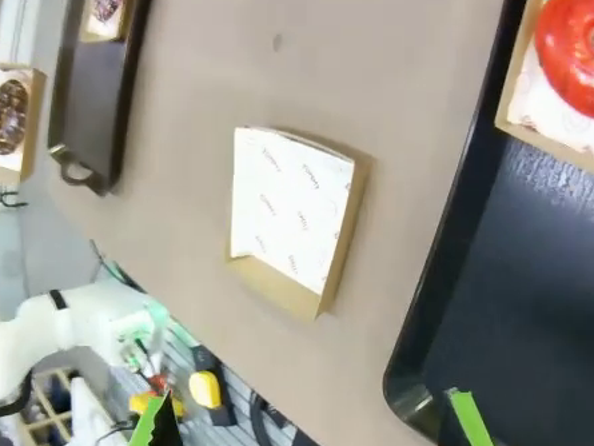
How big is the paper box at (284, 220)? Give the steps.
Real span ≈ 15.2 cm
Opposite edges: (266, 297), (305, 138)
Apparent span = √((305 − 266)² + (297 − 138)²) = 164 px
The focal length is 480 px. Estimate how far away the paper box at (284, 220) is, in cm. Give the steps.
Depth = focal length × real span ÷ apparent span = 480 × 15.2 ÷ 164 = 44.5 cm
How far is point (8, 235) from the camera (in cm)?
370.4
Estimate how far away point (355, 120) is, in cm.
38.4
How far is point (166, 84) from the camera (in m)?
0.56
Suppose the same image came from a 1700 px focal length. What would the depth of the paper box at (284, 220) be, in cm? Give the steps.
Depth = focal length × real span ÷ apparent span = 1700 × 15.2 ÷ 164 = 157.6 cm
